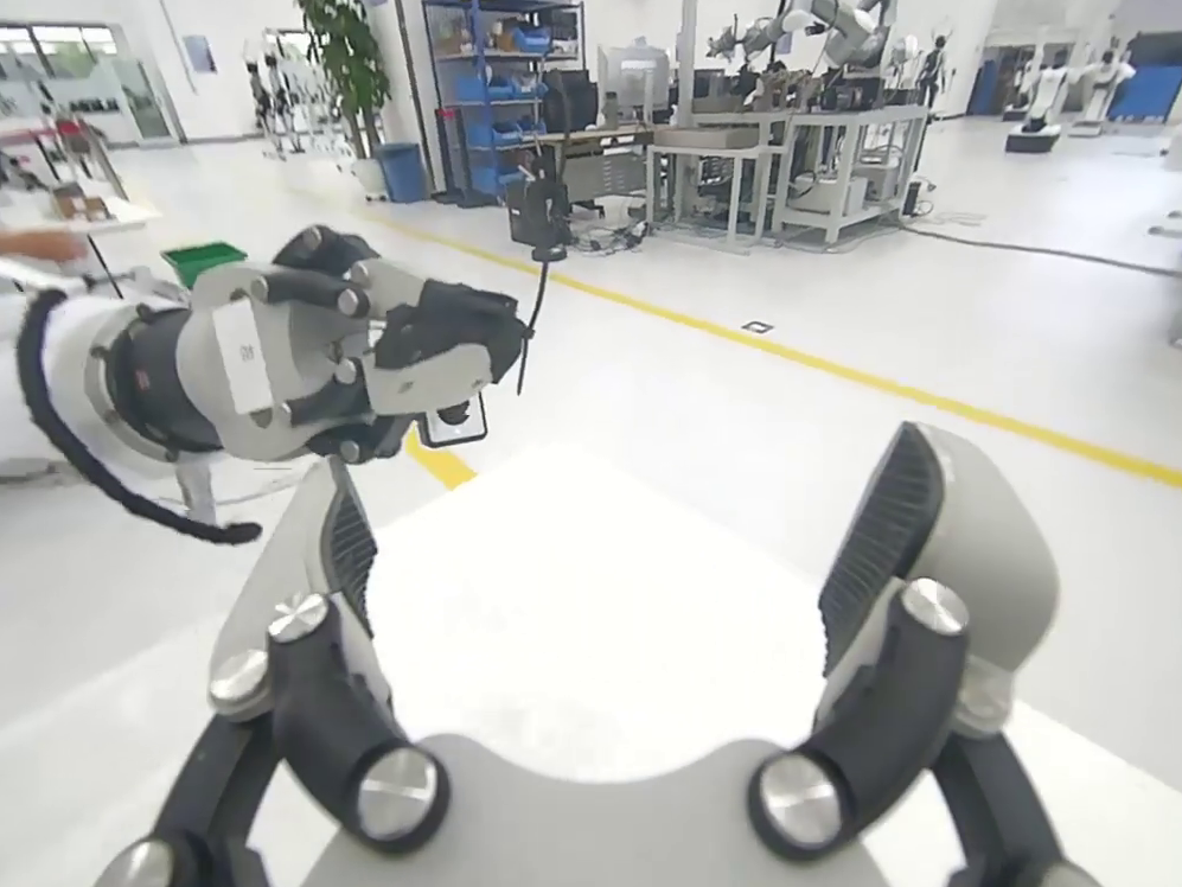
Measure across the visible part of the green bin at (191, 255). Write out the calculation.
Actual size ≈ 22.9 cm
Edge pixels: (174, 271), (227, 244)
Apparent size = √((227 − 174)² + (271 − 244)²) = 59 px
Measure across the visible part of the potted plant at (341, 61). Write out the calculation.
Actual size ≈ 53.6 cm
Edge pixels: (321, 69), (379, 49)
Apparent size = √((379 − 321)² + (69 − 49)²) = 61 px
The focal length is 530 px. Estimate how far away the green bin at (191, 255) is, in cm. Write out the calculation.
Depth = focal length × actual size ÷ apparent size = 530 × 22.9 ÷ 59 = 205.7 cm
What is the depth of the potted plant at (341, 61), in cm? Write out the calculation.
Depth = focal length × actual size ÷ apparent size = 530 × 53.6 ÷ 61 = 465.7 cm
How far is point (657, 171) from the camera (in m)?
4.06
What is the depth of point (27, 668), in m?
1.22
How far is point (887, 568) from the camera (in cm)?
8.0
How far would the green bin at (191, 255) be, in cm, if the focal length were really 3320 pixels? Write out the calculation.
Depth = focal length × actual size ÷ apparent size = 3320 × 22.9 ÷ 59 = 1288.6 cm
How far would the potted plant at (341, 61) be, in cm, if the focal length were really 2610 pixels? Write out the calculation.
Depth = focal length × actual size ÷ apparent size = 2610 × 53.6 ÷ 61 = 2293.4 cm
